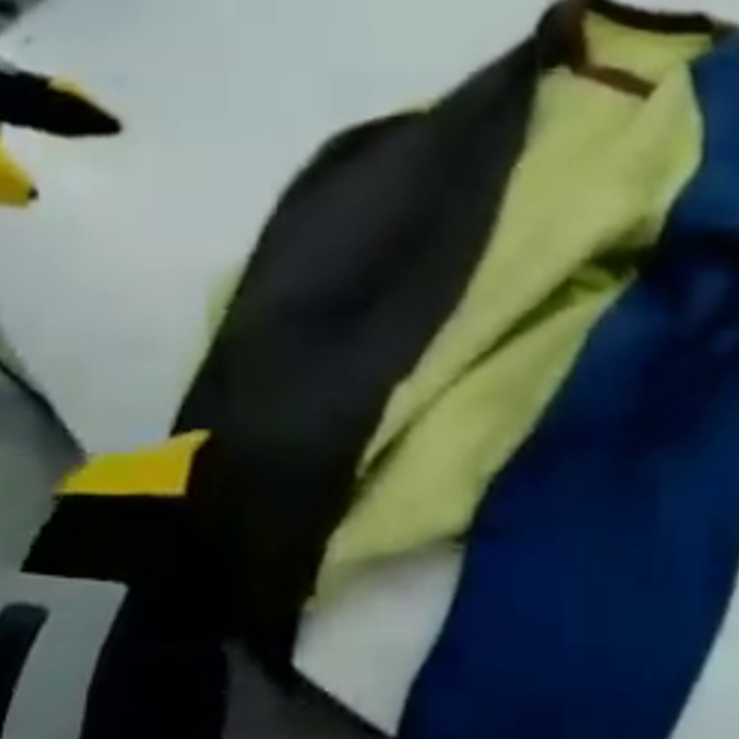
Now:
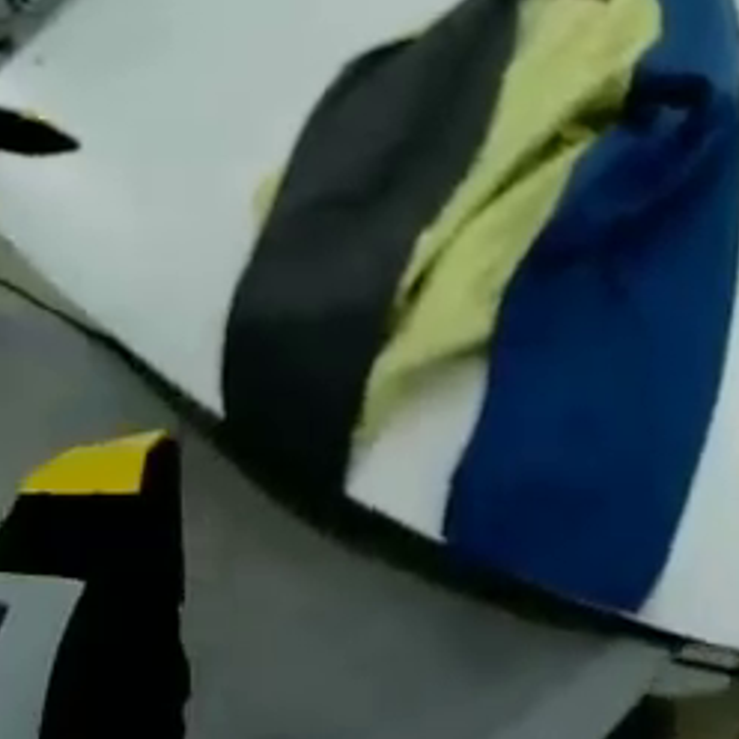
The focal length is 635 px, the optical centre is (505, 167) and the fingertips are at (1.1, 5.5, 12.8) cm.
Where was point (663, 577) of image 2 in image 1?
out of view
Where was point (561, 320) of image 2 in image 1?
[556, 517]
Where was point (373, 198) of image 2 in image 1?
[350, 313]
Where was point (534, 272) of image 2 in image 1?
[531, 460]
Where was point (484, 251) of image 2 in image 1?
[472, 422]
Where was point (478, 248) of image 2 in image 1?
[465, 416]
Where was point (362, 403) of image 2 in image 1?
[316, 573]
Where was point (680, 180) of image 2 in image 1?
[712, 361]
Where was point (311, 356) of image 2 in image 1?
[259, 518]
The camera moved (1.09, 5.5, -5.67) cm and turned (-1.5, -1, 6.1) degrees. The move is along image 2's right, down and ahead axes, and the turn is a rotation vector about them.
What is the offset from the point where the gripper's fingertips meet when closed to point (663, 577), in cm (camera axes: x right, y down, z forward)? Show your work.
Match in image 1: out of view, so can't triangulate
Estimated depth ≈ 18.4 cm
Right of the camera ≈ 5.6 cm
Down from the camera ≈ 14.4 cm
Offset = (right, down, depth) - fingertips = (5.6, 14.4, 18.4) - (1.1, 5.5, 12.8) = (4.5, 8.9, 5.6) cm
If I closed now, would that point be between the fingertips? no
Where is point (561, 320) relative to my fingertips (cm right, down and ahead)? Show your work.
Match in image 1: (556, 517)
Lens distortion: too large to triangulate
Estimated depth ≈ 26.8 cm
Right of the camera = (x - centre x) × depth / focal length = (561 - 505) × 26.8 / 635 = 2.4 cm
Down from the camera = (y - centre y) × depth / focal length = (320 - 167) × 26.8 / 635 = 6.5 cm
Offset = (right, down, depth) - fingertips = (2.4, 6.5, 26.8) - (1.1, 5.5, 12.8) = (1.3, 1.0, 14.0) cm
If I closed now, would that point be between the fingertips? no
